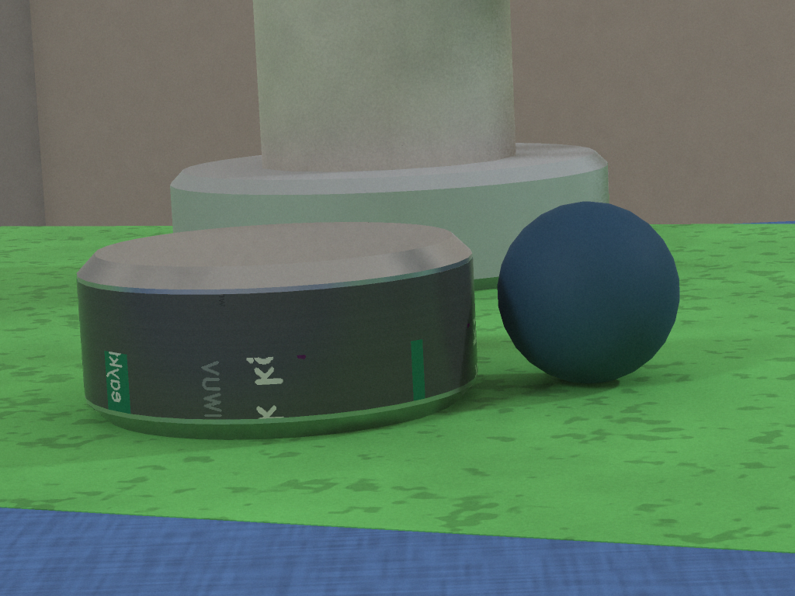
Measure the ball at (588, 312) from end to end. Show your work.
Actual size ≈ 3.9 cm
Endpoints: (588, 202), (588, 382)
Size in pixels = 382 - 202 = 180 px
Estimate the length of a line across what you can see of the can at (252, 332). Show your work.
Actual size ≈ 8.3 cm
Endpoints: (81, 341), (475, 321)
Size in pixels = √((475 - 81)² + (341 - 321)²) = 395 px
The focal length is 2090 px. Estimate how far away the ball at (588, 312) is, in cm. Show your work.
Distance from the camera = focal length · actual size / size in pixels = 2090 · 3.9 / 180 = 45.3 cm
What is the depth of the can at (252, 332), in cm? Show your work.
Distance from the camera = focal length · actual size / size in pixels = 2090 · 8.3 / 395 = 43.9 cm
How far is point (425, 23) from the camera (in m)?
0.625
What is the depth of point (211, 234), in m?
0.472
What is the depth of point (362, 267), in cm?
41.5
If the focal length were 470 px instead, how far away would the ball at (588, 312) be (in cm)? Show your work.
Distance from the camera = focal length · actual size / size in pixels = 470 · 3.9 / 180 = 10.2 cm
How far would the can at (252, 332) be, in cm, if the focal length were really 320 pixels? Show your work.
Distance from the camera = focal length · actual size / size in pixels = 320 · 8.3 / 395 = 6.7 cm
